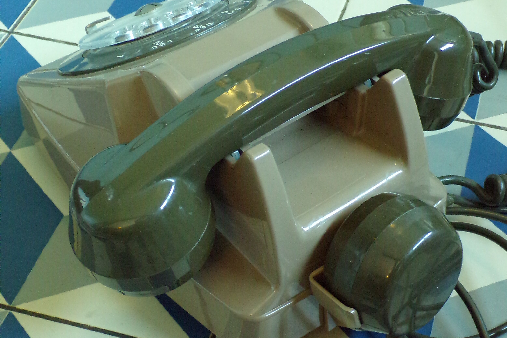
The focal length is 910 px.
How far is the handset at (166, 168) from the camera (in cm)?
41.1
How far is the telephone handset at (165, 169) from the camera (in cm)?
41.1
